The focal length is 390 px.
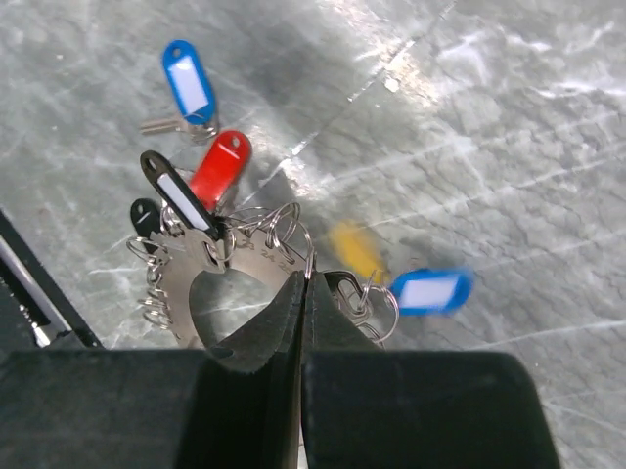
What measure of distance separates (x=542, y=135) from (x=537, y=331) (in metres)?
0.09

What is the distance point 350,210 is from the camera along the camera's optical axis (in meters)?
0.20

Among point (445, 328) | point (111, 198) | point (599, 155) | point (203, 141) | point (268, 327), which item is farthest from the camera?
point (111, 198)

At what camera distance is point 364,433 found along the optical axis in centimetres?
3.0

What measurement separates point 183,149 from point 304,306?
0.16 meters

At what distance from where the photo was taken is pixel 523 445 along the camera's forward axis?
29 millimetres

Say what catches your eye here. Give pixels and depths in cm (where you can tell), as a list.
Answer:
- ring (252, 262)
- blurred key (430, 291): 17.8 cm

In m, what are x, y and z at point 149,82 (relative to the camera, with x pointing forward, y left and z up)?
(0.224, 0.101, 0.088)

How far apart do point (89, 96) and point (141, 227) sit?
88 mm

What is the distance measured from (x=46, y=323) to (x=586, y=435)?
13.86 inches

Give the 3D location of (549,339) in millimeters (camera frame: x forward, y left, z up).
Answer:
(186, -112, -52)

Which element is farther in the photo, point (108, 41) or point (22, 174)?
point (22, 174)

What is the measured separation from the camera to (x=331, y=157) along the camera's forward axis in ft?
0.66

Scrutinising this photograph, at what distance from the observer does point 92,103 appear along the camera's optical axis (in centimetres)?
23.8

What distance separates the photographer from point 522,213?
18.0 centimetres

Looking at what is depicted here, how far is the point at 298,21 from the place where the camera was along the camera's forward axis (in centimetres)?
19.5

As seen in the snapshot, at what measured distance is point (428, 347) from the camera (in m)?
0.20

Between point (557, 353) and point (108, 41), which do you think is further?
point (108, 41)
